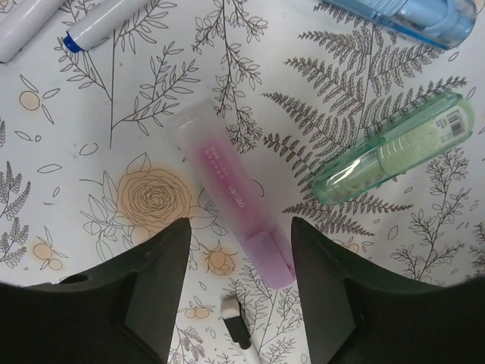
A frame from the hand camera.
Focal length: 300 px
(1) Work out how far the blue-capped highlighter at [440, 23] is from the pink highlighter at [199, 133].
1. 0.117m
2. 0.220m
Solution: 1. 0.117m
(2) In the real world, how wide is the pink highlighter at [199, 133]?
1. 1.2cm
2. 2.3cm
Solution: 2. 2.3cm
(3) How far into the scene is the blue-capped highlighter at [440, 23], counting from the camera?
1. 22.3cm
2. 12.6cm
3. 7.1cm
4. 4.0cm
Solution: 2. 12.6cm
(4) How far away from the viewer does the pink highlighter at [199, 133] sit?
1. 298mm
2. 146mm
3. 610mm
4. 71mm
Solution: 2. 146mm
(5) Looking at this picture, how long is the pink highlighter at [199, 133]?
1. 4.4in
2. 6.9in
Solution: 1. 4.4in
